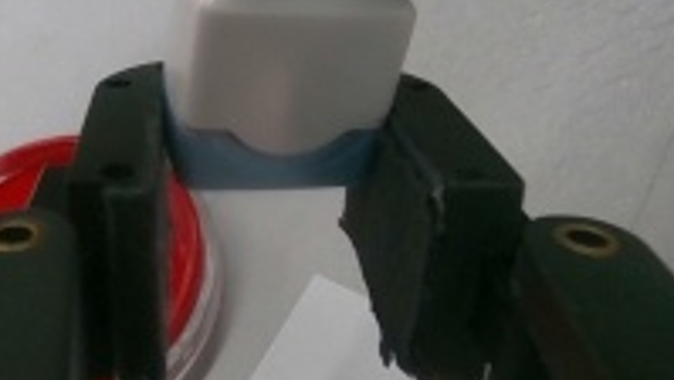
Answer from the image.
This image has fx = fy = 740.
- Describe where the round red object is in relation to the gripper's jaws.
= The round red object is behind the left jaw, partly hidden by it.
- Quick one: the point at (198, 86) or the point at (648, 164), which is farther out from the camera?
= point at (648, 164)
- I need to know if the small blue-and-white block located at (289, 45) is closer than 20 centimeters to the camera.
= yes
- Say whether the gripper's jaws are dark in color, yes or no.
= Yes, they are dark.
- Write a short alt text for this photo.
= A dark robot gripper holds a white and blue object above a pale surface.
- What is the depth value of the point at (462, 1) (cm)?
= 23.0
